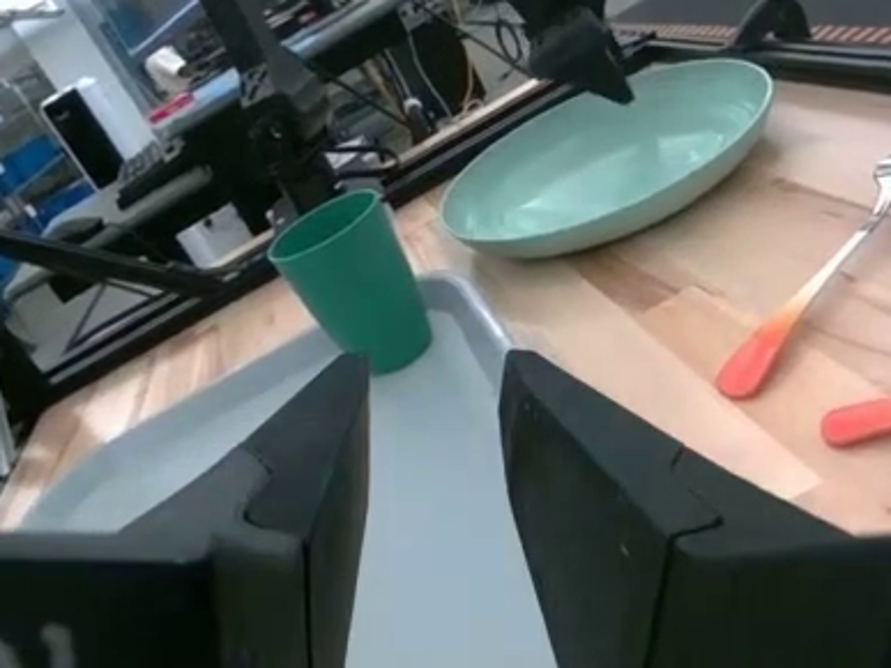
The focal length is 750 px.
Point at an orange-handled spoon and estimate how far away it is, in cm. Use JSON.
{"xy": [871, 418], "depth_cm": 27.8}
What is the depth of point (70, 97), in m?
2.292
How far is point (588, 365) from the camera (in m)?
0.400
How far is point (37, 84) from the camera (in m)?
5.150
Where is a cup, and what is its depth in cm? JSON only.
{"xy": [339, 261], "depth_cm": 45.3}
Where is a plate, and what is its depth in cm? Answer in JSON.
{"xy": [604, 164], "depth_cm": 62.6}
